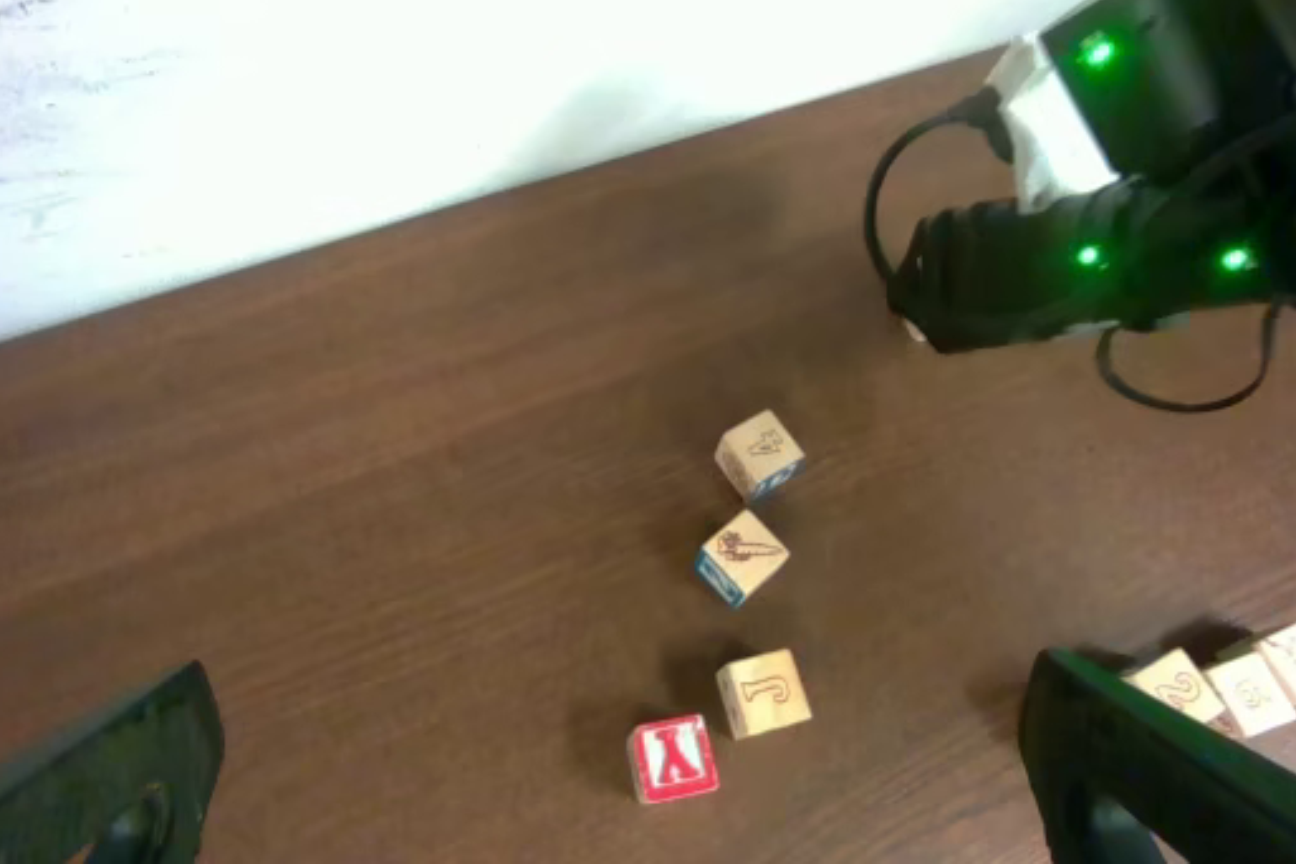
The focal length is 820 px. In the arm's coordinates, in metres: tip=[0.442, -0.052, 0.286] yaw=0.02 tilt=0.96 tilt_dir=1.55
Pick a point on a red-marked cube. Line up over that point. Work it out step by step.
Red-marked cube: pixel (670, 754)
Going straight down, the gripper lands at: (582, 818)
Offset right in the image ~ 0.035 m
Offset up in the image ~ 0.023 m
Image right, in the arm's axes = (cos(yaw), sin(yaw)) = (cos(0.02), sin(0.02)) = (1.000, 0.020)
Image up, in the arm's axes = (-sin(yaw), cos(yaw)) = (-0.020, 1.000)
Move = offset right * image right + offset up * image up = 0.035 * (1.000, 0.020) + 0.023 * (-0.020, 1.000) = (0.035, 0.024) m
Goal = tip + move = (0.442, -0.052) + (0.035, 0.024) = (0.477, -0.028) m
Length of the move = sqrt(0.035**2 + 0.024**2) = 0.042 m
Lined up to begin with (within 0.02 m)? 0.042 >= 0.02, so no
